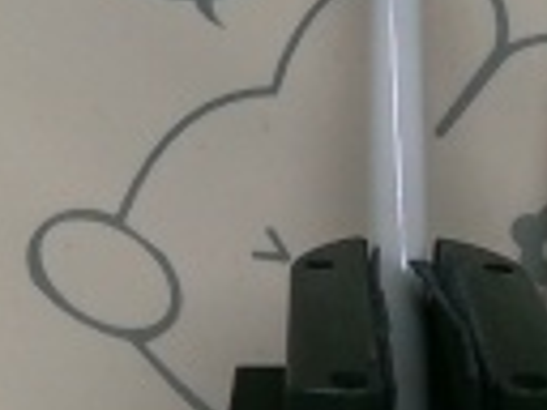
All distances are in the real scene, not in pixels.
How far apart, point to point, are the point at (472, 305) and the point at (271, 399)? Roughly 2.1cm.
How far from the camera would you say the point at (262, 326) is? It's about 12.0cm away.
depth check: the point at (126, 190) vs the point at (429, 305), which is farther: It would be the point at (126, 190).
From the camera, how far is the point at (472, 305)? Maybe 8.7cm.
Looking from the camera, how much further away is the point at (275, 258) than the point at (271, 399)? 3.4cm, approximately.
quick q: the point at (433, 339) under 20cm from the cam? Yes
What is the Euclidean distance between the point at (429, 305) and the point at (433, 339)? Looks like 0.4cm.
